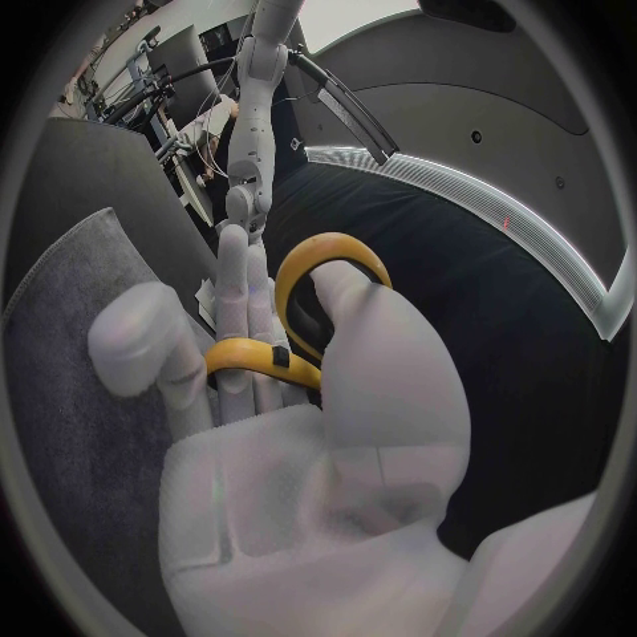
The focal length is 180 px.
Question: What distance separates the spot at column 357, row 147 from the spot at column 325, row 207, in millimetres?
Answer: 747

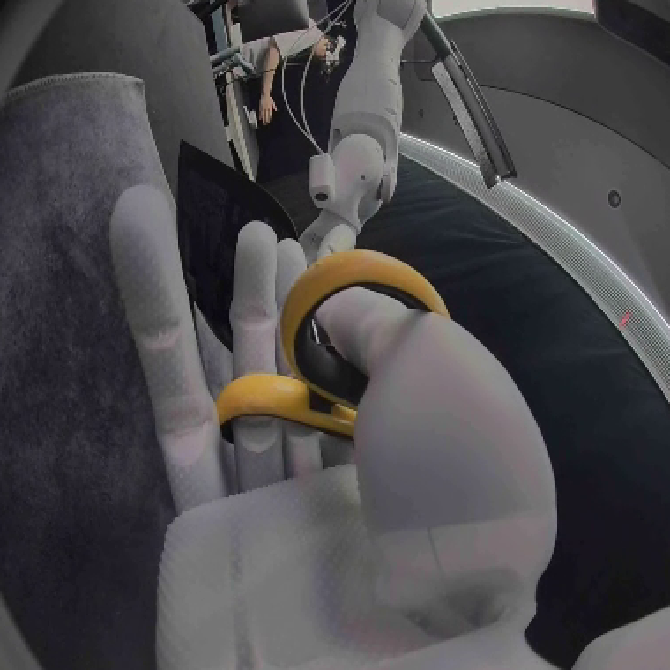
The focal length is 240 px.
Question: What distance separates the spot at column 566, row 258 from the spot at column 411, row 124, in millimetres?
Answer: 1881

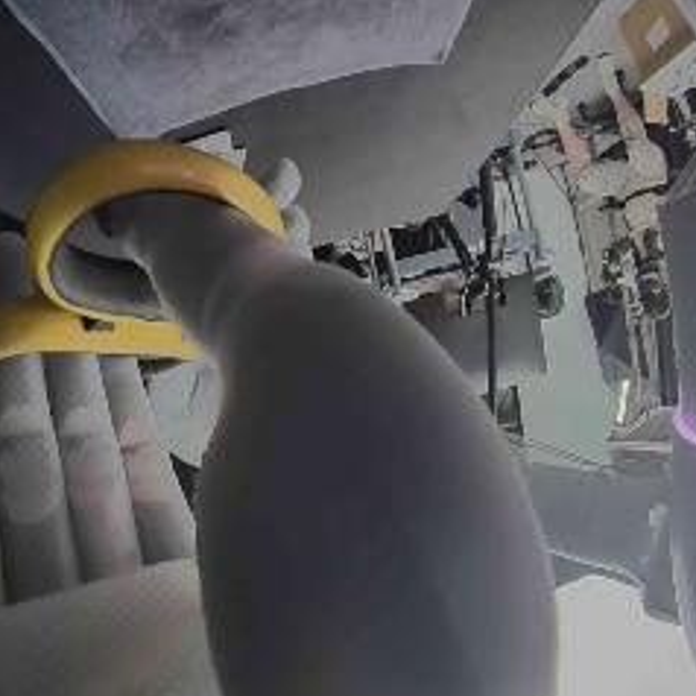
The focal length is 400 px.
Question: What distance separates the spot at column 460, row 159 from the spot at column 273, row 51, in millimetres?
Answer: 363

